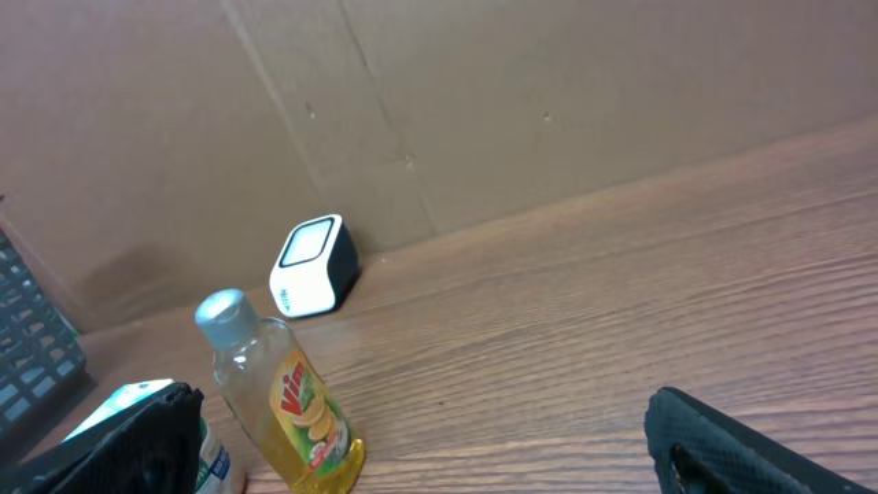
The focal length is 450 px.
In gripper-forward terms, how far away is the bottle seen at 272,389 from the tips? Give it in cm. Use a full sentence.
Along the gripper's pointing direction, the bottle seen at 272,389 lies ahead of the fingertips by 14.2 centimeters.

Which way is the bottle seen at 272,389 from the fingertips, left or right, and how far? Give it in cm. Use a full sentence.
The sideways correction needed to align the end effector with the bottle seen at 272,389 is 10.3 centimeters left.

